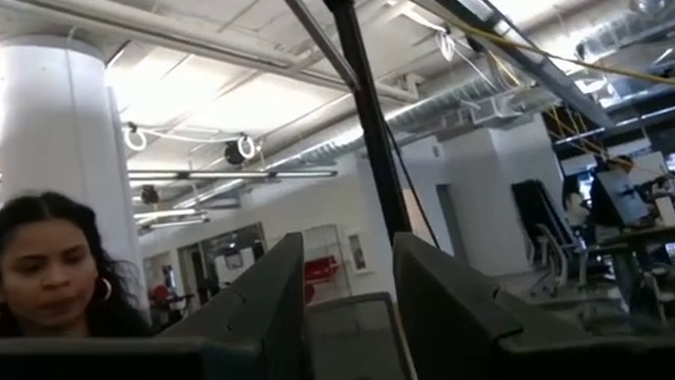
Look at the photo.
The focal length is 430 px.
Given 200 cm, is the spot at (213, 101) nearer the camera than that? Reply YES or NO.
NO
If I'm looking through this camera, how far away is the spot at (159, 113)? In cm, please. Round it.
404
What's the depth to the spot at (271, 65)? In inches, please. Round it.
135
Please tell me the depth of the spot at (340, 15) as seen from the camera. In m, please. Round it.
0.80
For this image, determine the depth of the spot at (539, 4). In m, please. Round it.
3.66
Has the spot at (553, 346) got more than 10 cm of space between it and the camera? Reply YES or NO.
NO
